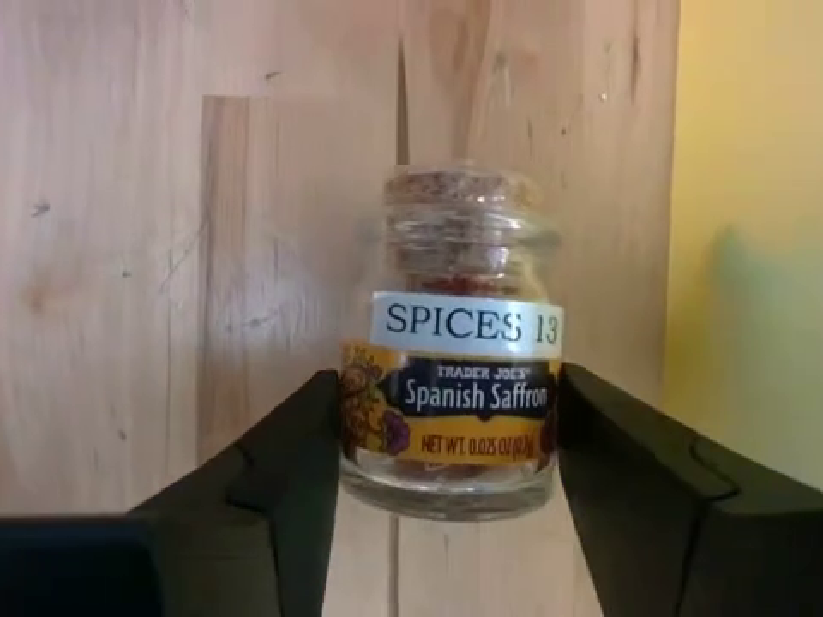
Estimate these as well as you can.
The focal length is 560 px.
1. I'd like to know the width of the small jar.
Close to 1.4 in.
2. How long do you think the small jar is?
Approximately 2.3 in.
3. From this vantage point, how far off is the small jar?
About 3.4 in from the camera.
